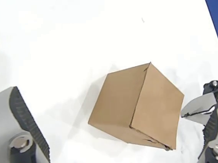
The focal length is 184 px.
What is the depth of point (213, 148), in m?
0.08
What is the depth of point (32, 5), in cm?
20.4
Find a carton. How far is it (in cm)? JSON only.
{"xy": [135, 106], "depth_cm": 19.2}
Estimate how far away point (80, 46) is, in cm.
24.3
